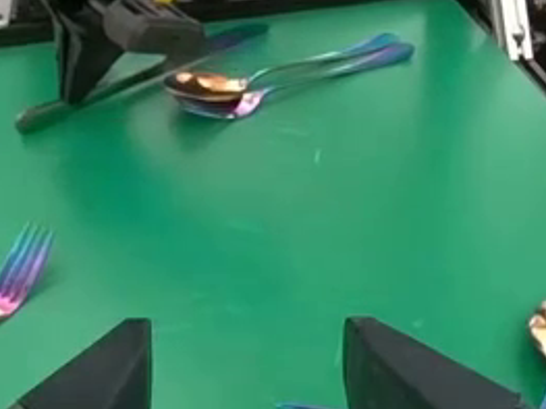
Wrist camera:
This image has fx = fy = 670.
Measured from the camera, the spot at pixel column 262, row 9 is 60.0 centimetres away.
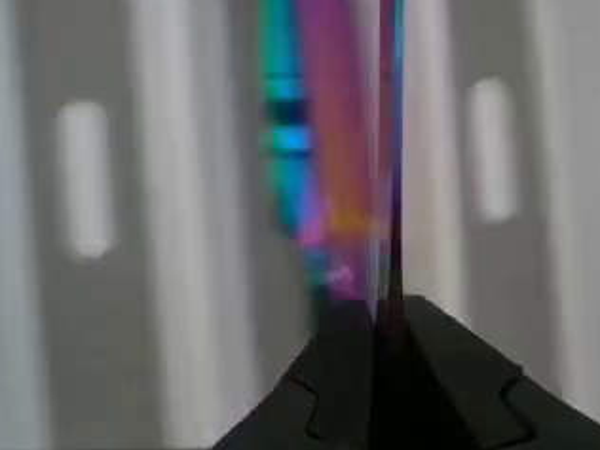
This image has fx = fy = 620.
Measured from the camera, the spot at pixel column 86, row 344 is 15.1 centimetres away.
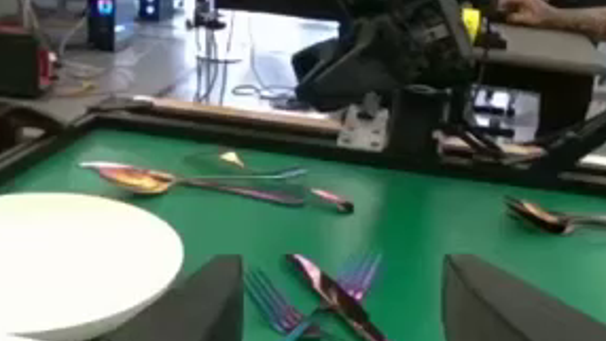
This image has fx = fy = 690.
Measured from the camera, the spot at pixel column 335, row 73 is 55.8 centimetres away.
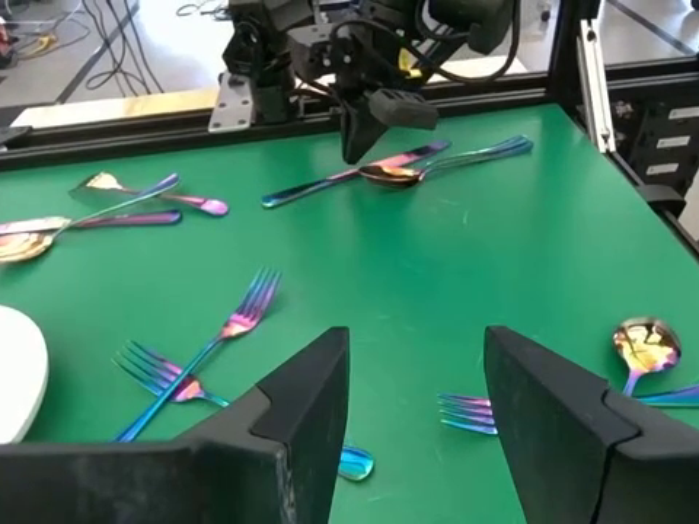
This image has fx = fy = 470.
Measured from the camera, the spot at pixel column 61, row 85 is 326.8 centimetres away.
